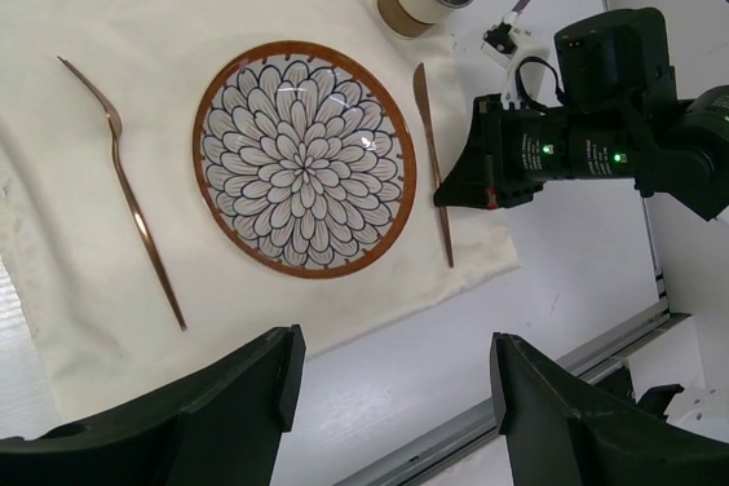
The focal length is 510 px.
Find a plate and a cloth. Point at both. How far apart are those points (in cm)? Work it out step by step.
Plate: pixel (303, 147), depth ≈ 46.0 cm
Cloth: pixel (150, 35), depth ≈ 39.7 cm
Offset in the image plane ≈ 13.0 cm
Depth offset = 46.0 - 39.7 = 6.3 cm
Straight-line distance = sqrt(offset in the image plane^2 + depth offset^2) = sqrt(13.0^2 + 6.3^2) = 14.4 cm
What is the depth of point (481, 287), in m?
0.588
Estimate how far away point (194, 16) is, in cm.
41.5
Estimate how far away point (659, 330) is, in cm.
78.4
